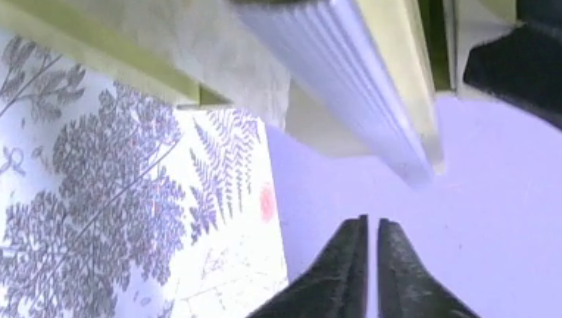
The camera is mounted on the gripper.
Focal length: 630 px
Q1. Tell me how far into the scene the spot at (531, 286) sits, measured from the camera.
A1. Close to 52.8 cm.

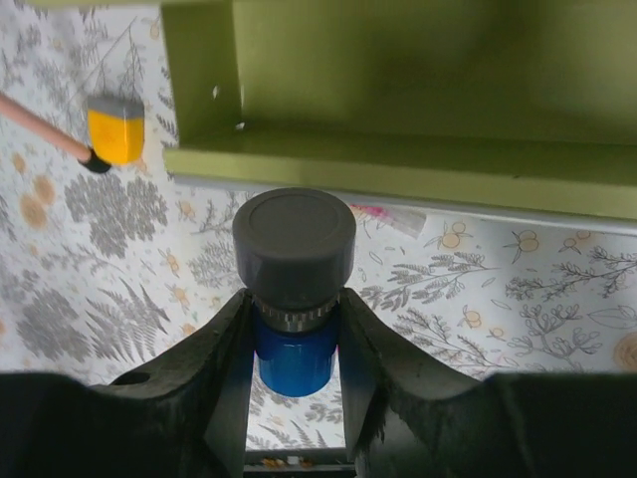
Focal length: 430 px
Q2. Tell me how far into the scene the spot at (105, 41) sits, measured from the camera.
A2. Close to 33.8 cm.

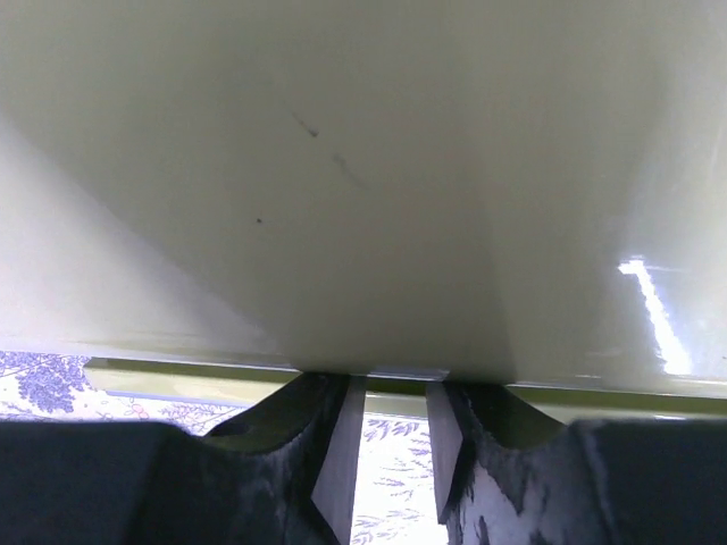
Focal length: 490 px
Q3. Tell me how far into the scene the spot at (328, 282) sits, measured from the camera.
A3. Close to 8.1 cm.

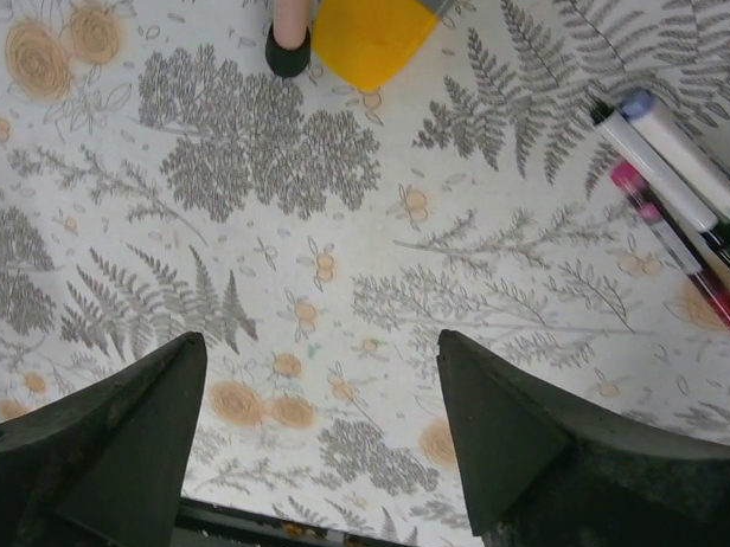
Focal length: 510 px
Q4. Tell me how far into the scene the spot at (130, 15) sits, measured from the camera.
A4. Close to 24.0 cm.

